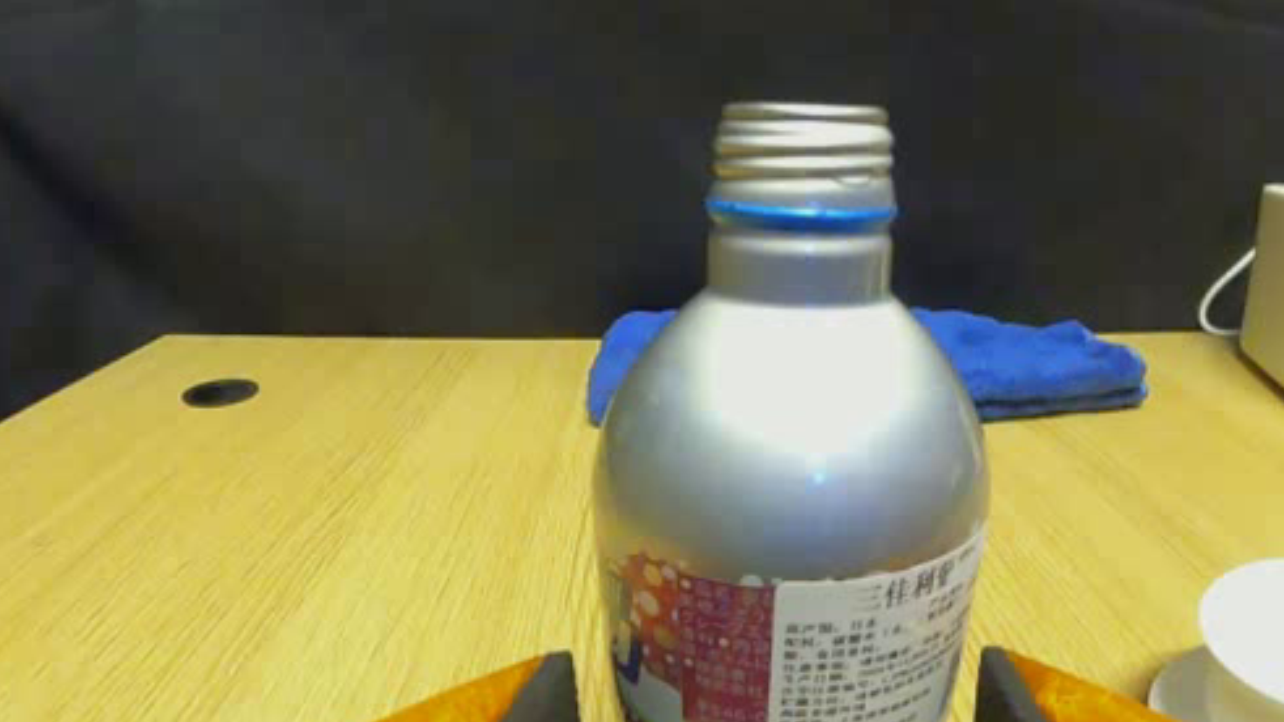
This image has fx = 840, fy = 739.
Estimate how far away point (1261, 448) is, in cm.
45.1
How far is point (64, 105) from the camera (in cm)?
50.0
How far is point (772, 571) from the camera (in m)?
0.108
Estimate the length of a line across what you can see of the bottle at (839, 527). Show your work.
Real span ≈ 5.8 cm
Edges: (597, 527), (984, 527)
Span in the image = 984 − 597 = 387 px
